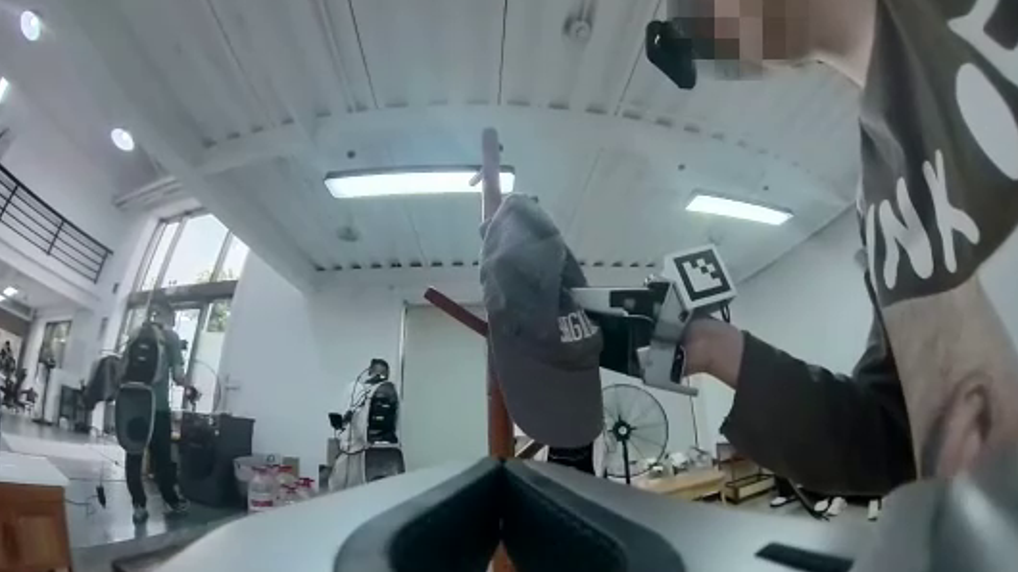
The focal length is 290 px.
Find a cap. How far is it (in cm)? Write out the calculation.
Location: (542, 331)
Opposite edges: (489, 339), (598, 327)
Span in pixels = √((598 - 489)² + (339 - 327)²) = 110 px
True span ≈ 10.2 cm
Depth = focal length · true span / span in pixels = 290 · 10.2 / 110 = 26.9 cm
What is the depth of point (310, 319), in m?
3.12
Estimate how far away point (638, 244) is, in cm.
300.6
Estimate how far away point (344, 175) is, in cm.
153.6
